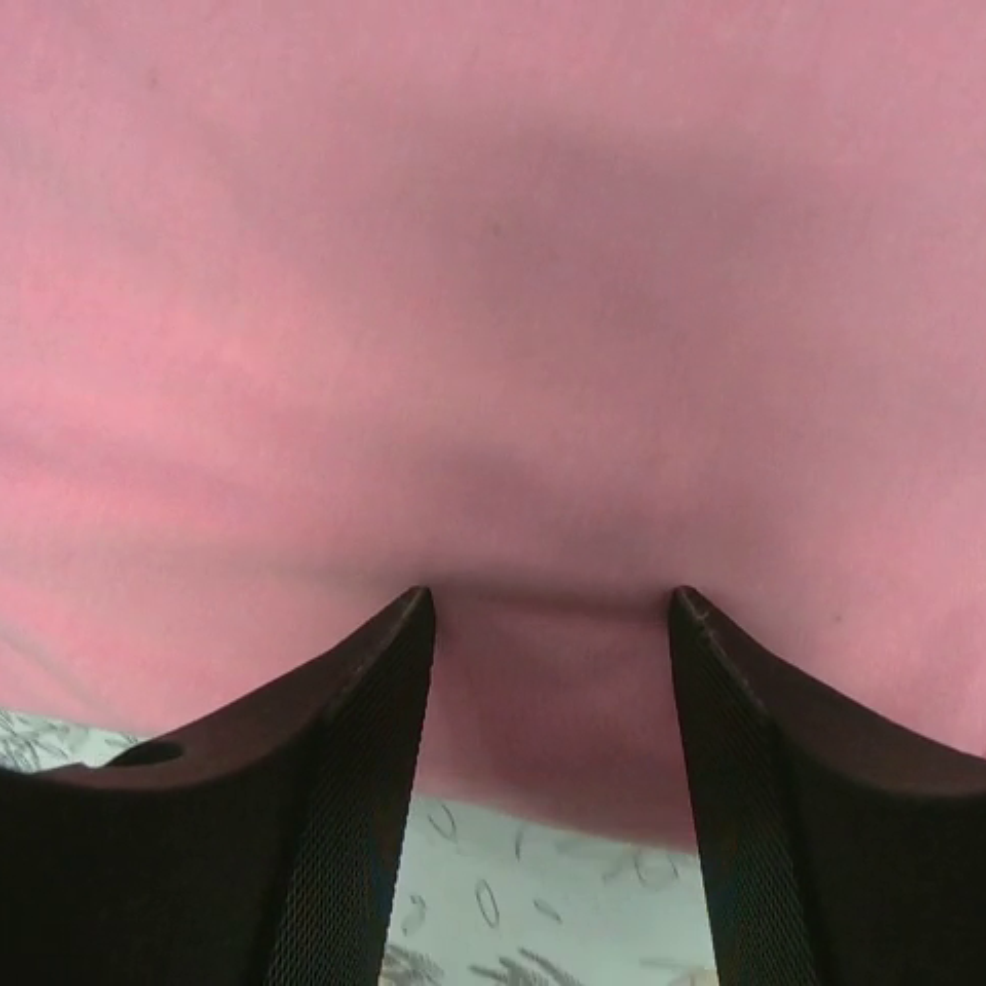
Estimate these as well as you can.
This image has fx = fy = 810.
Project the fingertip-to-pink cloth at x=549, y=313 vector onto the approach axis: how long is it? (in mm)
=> 34
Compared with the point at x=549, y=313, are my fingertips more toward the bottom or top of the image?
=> bottom
